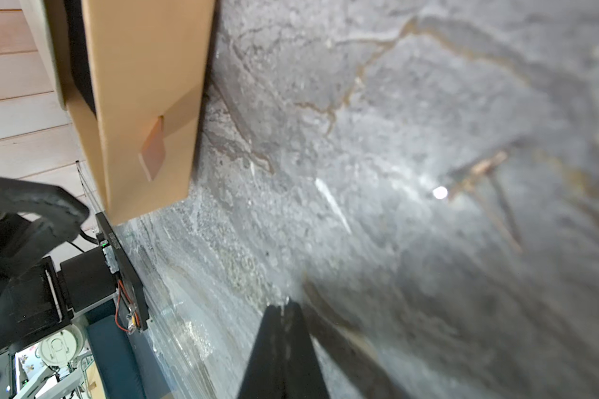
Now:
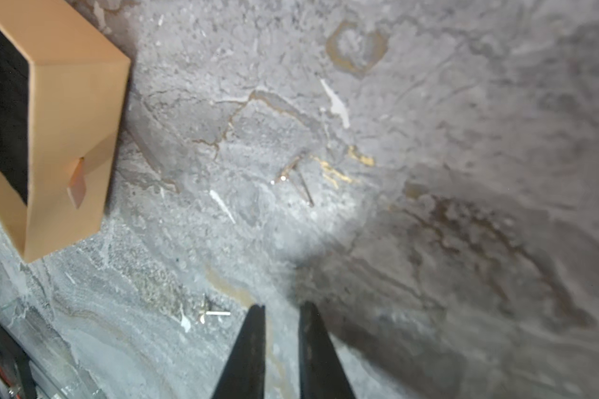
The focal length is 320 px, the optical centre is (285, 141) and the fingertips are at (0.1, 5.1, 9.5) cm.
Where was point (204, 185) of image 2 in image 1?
[308, 169]
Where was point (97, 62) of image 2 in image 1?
out of view
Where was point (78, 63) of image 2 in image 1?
out of view
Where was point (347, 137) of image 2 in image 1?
out of view
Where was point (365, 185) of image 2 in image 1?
out of view
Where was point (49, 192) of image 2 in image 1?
[124, 154]
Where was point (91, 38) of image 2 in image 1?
out of view
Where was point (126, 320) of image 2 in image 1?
[214, 293]
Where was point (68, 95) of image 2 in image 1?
[134, 31]
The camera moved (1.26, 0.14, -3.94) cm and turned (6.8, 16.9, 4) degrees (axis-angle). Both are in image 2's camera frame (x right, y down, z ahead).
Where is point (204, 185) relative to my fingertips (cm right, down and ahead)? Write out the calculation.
Same point in image 1: (308, 169)
Lens distortion: small
With the camera's turn undone = (308, 169) rotated by (-6.8, -16.9, -4) degrees = (215, 211)
Parallax in y = 211 - 185 = 26 px
Pixels from centre = 211 - 141 = 70 px
Depth = (focal length * move down - pixels from centre * move ahead) / parallax = (320 * 0.14 - 70 * (-3.94)) / 26 = (44.8 - (-275.8)) / 26 = 320.6 / 26 = 12.3 cm
Right of the camera = (x - centre x) * depth / focal length = (204 - 285) * 12.3 / 320 = -3.1 cm
Down from the camera = (y - centre y) * depth / focal length = (185 - 141) * 12.3 / 320 = 1.7 cm
Offset = (right, down, depth) - fingertips = (-3.1, 1.7, 12.3) - (0.1, 5.1, 9.5) = (-3.2, -3.4, 2.8) cm
Between the fingers? no
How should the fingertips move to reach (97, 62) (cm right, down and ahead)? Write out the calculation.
Same point in image 1: out of view, so can't triangulate
Depth ≈ 10.7 cm
Right of the camera = (x - centre x) * depth / focal length = (97 - 285) * 10.7 / 320 = -6.3 cm
Down from the camera = (y - centre y) * depth / focal length = (62 - 141) * 10.7 / 320 = -2.6 cm
Offset = (right, down, depth) - fingertips = (-6.3, -2.6, 10.7) - (0.1, 5.1, 9.5) = (-6.4, -7.7, 1.2) cm
Between the fingers? no
